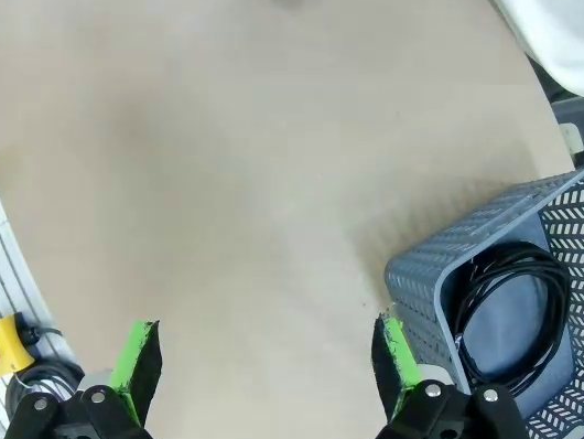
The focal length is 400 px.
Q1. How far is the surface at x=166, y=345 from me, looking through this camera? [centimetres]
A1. 34.9 centimetres.

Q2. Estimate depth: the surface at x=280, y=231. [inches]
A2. 14.2 inches.

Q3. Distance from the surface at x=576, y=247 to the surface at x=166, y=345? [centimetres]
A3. 43.1 centimetres.

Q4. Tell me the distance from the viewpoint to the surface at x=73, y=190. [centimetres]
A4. 33.5 centimetres.

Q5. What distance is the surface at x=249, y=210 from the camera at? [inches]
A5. 14.0 inches.

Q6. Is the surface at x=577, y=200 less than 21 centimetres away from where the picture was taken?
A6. No.

